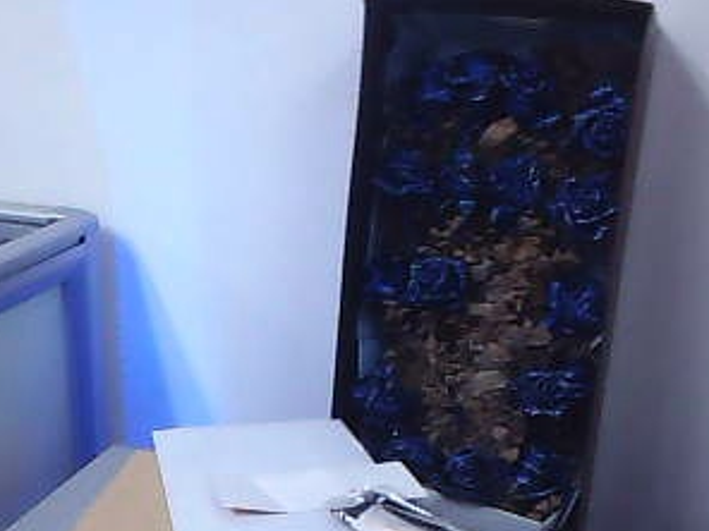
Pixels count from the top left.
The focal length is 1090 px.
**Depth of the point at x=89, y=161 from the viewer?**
Roughly 1054 mm.

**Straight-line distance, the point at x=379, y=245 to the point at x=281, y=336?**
Roughly 199 mm.

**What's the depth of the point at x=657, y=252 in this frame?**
Roughly 927 mm.

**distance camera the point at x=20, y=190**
Roughly 1087 mm.

